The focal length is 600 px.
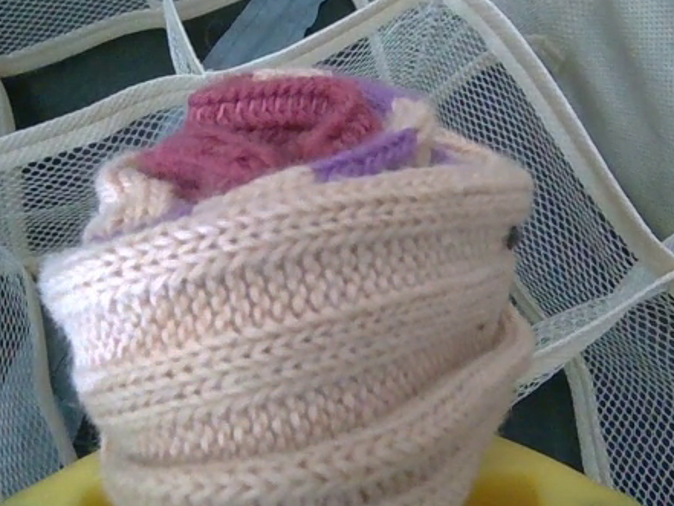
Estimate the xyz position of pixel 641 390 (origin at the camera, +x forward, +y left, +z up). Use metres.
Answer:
(0.186, -0.091, -0.041)

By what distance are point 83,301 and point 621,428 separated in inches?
6.90

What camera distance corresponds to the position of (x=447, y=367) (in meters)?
0.061

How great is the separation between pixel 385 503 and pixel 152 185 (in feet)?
0.116

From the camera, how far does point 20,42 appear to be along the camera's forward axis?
19.0 cm

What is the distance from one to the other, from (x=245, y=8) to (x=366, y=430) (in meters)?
0.215

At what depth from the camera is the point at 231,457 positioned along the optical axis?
4.8cm

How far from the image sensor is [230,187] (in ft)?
0.166

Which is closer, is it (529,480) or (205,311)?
(205,311)

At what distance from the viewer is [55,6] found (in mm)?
187

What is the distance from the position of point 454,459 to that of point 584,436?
0.461ft

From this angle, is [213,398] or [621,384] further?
[621,384]

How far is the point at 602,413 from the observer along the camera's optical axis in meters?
0.184

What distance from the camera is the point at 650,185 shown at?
21.9 cm

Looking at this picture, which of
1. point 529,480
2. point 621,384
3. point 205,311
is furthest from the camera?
point 621,384

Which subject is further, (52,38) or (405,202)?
(52,38)

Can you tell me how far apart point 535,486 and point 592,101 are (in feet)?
0.627

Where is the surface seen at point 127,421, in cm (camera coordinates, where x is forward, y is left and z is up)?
(5.0, 1.8, -1.4)

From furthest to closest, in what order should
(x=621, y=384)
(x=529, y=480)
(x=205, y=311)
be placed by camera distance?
(x=621, y=384), (x=529, y=480), (x=205, y=311)

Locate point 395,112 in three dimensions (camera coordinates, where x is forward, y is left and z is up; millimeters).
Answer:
(59, -6, 14)

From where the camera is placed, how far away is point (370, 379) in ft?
0.176

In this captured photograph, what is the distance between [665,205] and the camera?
0.216 metres
